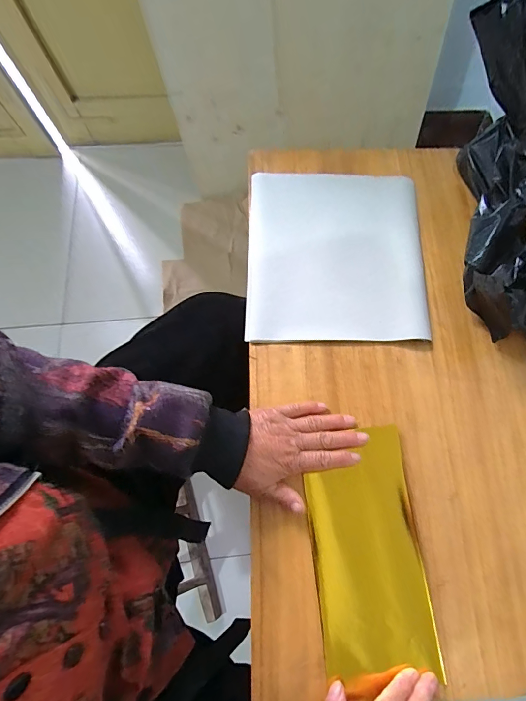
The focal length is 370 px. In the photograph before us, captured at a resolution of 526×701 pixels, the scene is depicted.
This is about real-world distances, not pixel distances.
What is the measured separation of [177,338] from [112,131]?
0.974m

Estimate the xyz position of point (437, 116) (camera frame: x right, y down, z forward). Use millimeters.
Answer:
(505, -628, 1049)

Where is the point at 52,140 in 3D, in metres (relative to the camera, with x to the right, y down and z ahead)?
(-0.516, -0.523, 1.183)

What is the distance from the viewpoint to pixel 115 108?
3.775ft

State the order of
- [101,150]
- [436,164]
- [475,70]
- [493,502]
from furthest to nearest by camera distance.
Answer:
[101,150]
[475,70]
[436,164]
[493,502]

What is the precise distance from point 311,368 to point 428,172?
0.354 meters

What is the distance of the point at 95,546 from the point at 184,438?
100mm

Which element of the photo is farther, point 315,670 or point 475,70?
point 475,70

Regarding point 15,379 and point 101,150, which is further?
point 101,150

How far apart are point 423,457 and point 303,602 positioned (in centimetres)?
19.3

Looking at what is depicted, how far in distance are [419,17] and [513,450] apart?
94.9 centimetres

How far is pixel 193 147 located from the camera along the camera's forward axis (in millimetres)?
1039

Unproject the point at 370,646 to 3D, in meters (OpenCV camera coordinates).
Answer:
(0.104, 0.284, 0.296)

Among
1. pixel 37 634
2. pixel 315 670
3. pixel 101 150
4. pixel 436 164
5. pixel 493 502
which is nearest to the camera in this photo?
pixel 37 634

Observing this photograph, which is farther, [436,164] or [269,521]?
[436,164]

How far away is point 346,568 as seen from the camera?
329 mm

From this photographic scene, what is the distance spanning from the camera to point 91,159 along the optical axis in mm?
1214

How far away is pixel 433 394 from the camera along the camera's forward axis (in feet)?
1.277

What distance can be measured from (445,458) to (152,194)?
1089mm

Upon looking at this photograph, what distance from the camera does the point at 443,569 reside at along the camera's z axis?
31.0 cm

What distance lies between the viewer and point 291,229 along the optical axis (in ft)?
1.669

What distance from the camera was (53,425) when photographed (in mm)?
319

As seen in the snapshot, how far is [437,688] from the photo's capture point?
269 millimetres
